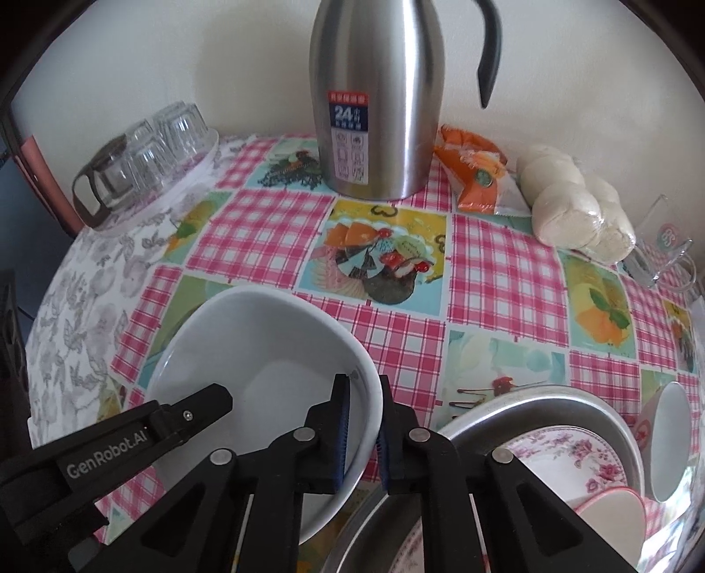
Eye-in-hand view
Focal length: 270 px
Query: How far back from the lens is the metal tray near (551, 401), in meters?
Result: Roughly 0.119 m from the viewpoint.
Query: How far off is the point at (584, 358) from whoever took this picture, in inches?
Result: That's 7.0 in.
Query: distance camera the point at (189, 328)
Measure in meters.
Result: The camera is 0.117 m from the point at (189, 328).
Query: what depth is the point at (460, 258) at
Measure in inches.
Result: Approximately 9.0 in.
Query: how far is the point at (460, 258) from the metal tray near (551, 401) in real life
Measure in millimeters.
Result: It's about 148 mm.
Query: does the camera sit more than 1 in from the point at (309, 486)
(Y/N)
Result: Y
